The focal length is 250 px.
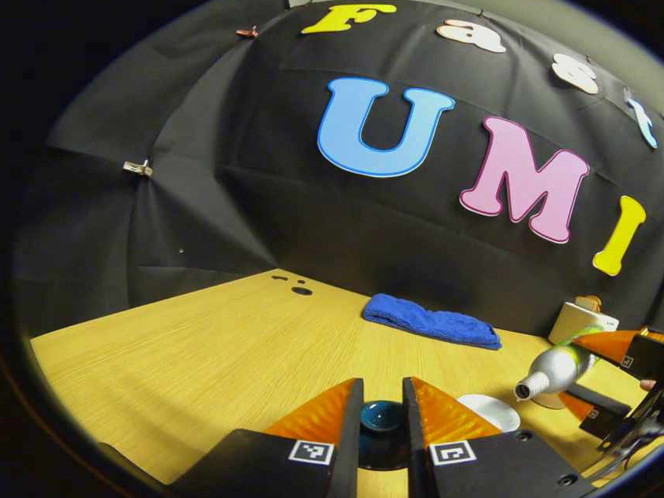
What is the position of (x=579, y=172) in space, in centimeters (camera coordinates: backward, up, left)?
(-45.0, 30.0, -71.9)

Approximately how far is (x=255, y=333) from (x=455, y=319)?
1.741ft

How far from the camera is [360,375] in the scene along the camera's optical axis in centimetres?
30.0

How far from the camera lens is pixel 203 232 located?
698 mm

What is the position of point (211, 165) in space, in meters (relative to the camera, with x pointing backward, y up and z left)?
(-0.662, 0.285, 0.380)

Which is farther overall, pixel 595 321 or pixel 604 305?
pixel 604 305

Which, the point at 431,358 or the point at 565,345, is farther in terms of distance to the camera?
the point at 431,358

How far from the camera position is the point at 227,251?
2.463 feet

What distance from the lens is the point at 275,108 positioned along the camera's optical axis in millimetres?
639

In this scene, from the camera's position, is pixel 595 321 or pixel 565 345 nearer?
pixel 565 345

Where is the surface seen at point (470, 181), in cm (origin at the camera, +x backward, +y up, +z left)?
(-57.7, 21.3, -35.6)

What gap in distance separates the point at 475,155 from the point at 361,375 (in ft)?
2.124

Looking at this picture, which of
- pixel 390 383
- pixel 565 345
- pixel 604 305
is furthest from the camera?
pixel 604 305

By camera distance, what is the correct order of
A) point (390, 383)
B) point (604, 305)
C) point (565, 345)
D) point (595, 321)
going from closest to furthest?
1. point (565, 345)
2. point (390, 383)
3. point (595, 321)
4. point (604, 305)

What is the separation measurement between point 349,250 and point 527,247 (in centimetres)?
52.2

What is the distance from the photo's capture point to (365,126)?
614mm

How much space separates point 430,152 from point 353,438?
69.0 cm

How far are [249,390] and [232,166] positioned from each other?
2.241 ft

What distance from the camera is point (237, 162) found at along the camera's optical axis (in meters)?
0.688

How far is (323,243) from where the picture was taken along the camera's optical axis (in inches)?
29.00

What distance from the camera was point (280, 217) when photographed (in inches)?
29.08

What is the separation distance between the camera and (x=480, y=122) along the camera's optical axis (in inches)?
21.04

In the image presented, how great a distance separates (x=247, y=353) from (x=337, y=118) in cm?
65.6
